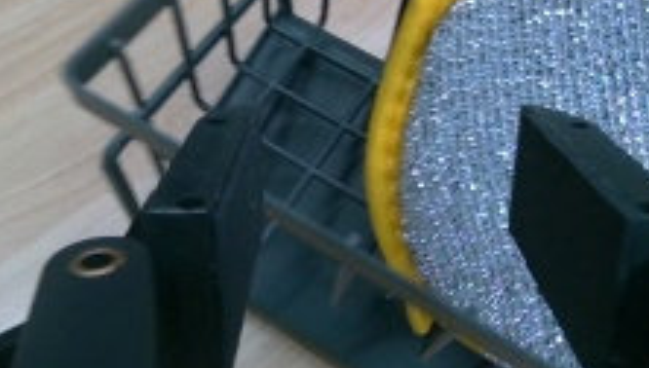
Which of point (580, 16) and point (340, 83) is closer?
point (580, 16)

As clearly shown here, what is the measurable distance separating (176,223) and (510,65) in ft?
0.301

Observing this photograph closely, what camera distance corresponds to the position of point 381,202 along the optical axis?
15.3 centimetres

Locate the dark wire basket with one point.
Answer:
(220,45)

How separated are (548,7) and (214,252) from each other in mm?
95

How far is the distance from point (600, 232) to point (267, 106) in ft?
0.513

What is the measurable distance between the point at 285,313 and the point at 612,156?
0.145m

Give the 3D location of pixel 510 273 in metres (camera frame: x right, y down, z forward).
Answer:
(0.043, 0.020, 0.149)

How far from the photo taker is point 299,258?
0.214 meters

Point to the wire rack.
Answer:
(176, 33)

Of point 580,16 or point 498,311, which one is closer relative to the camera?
point 580,16

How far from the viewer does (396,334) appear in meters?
0.207

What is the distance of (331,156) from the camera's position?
213 millimetres

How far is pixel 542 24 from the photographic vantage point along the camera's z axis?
13.3cm

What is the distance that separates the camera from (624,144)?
0.135 metres

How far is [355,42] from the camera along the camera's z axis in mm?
274

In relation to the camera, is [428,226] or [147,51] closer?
[428,226]

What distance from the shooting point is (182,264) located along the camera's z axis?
0.240 feet

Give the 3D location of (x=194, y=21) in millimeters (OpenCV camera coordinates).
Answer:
(-57, -71, 273)
